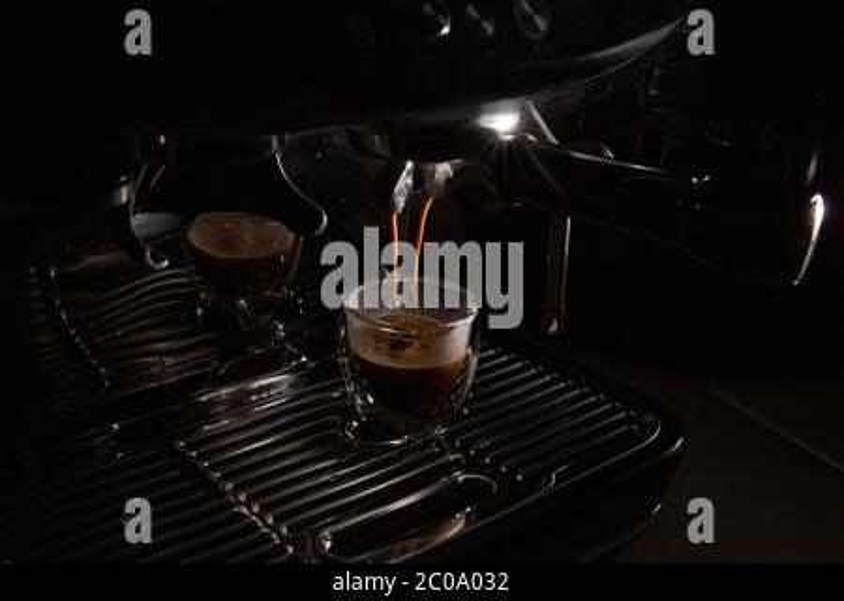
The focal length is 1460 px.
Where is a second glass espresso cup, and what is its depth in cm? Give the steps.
Pixel: (407, 355)
Opposite edges: (398, 440), (417, 282)
Size in pixels = √((417 - 398)² + (440 - 282)²) = 159 px
Real size ≈ 6.8 cm
Depth = focal length × real size / size in pixels = 1460 × 6.8 / 159 = 62.4 cm
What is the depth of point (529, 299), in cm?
80.7
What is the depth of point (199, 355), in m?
0.667
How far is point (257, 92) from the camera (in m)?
0.466
